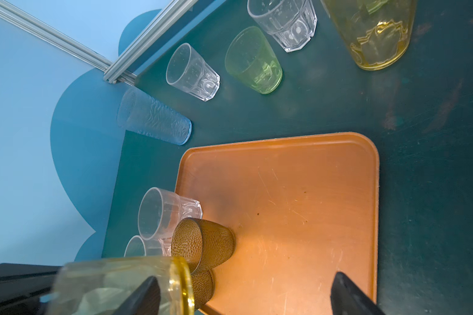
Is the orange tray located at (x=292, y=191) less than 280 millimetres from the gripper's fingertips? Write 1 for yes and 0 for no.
1
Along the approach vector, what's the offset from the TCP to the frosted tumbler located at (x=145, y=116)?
344 millimetres
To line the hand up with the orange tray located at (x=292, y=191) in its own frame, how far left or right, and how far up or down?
78 millimetres right and 73 millimetres down
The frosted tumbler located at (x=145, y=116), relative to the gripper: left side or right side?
Left
